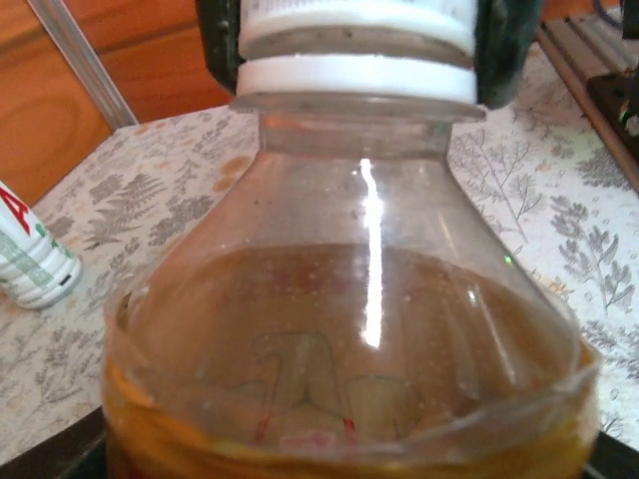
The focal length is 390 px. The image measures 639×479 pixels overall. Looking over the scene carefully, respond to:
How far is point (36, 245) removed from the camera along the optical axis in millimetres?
349

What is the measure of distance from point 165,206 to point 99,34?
0.429m

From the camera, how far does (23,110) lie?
0.610 metres

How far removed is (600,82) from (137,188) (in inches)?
21.26

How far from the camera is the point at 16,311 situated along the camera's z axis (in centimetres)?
38.1

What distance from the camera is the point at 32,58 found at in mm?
627

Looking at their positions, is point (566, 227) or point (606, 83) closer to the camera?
point (566, 227)

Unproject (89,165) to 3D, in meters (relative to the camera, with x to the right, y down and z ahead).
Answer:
(-0.376, -0.120, 0.630)

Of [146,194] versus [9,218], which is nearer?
[9,218]

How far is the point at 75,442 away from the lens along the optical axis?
0.056 m

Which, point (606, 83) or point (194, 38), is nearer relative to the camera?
point (606, 83)

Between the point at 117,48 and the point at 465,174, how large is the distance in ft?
2.134

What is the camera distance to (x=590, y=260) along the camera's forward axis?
0.815 feet

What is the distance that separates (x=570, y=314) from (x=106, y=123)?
82.5 centimetres

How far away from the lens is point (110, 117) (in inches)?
29.74

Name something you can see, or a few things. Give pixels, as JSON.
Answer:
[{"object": "liquid", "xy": [349, 454]}, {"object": "amber bottle", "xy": [349, 329]}]

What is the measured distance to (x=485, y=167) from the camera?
0.348m

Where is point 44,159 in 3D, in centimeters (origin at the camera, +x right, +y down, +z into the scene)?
(-45.6, -13.1, 63.7)
